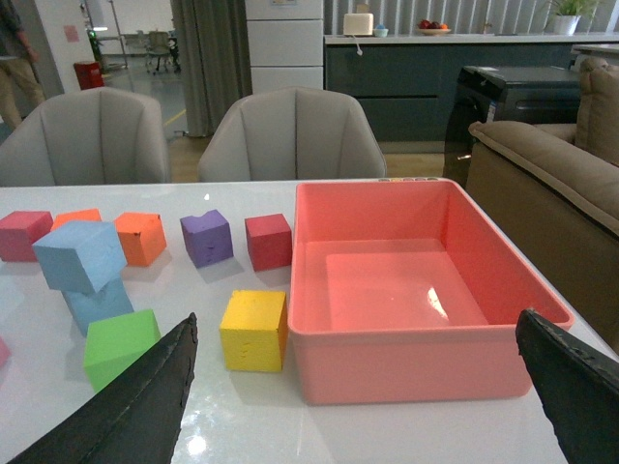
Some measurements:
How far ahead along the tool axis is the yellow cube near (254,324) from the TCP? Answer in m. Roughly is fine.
Something like 0.21 meters.
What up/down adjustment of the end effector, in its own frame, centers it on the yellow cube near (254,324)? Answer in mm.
The TCP, moving up or down in gripper coordinates to center on the yellow cube near (254,324), needs to go 198 millimeters down.
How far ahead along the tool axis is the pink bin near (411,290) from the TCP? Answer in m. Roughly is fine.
Something like 0.34 meters.
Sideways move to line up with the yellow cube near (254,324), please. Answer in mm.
Roughly 64 millimeters left for the yellow cube near (254,324).
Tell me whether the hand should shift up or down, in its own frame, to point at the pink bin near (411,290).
In the gripper frame, pointing straight at the pink bin near (411,290) requires the gripper to move down.
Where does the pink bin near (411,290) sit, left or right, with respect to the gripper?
Right, judging by the image.
